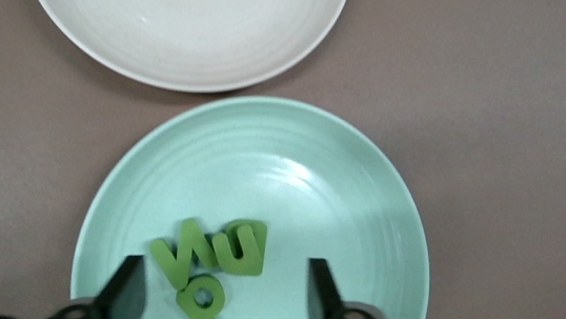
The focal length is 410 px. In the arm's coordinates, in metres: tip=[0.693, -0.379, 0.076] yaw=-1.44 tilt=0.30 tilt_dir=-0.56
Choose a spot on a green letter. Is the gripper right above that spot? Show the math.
Green letter: pixel (193, 241)
Spot straight below the gripper: (211, 260)
Offset right in the picture ~ -0.011 m
Offset up in the picture ~ 0.010 m
Picture right, in the arm's axes = (cos(yaw), sin(yaw)) = (cos(-1.44), sin(-1.44)) = (0.130, -0.991)
Picture up, in the arm's axes = (-sin(yaw), cos(yaw)) = (0.991, 0.130)
Move = offset right * picture right + offset up * picture up = -0.011 * (0.130, -0.991) + 0.010 * (0.991, 0.130) = (0.008, 0.012) m
New position = tip + move = (0.693, -0.379) + (0.008, 0.012) = (0.701, -0.367) m
Length of the move = sqrt(0.008**2 + 0.012**2) = 0.014 m
Lined up (within 0.02 m)? 0.014 < 0.02, so yes
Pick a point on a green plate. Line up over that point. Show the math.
Green plate: pixel (280, 162)
Spot straight below the gripper: (211, 260)
Offset right in the picture ~ 0.043 m
Offset up in the picture ~ 0.055 m
Picture right, in the arm's axes = (cos(yaw), sin(yaw)) = (cos(-1.44), sin(-1.44)) = (0.130, -0.991)
Picture up, in the arm's axes = (-sin(yaw), cos(yaw)) = (0.991, 0.130)
Move = offset right * picture right + offset up * picture up = 0.043 * (0.130, -0.991) + 0.055 * (0.991, 0.130) = (0.060, -0.035) m
New position = tip + move = (0.693, -0.379) + (0.060, -0.035) = (0.753, -0.414) m
Length of the move = sqrt(0.060**2 + (-0.035)**2) = 0.069 m
Lined up before the move (within 0.02 m)? 0.069 >= 0.02, so no
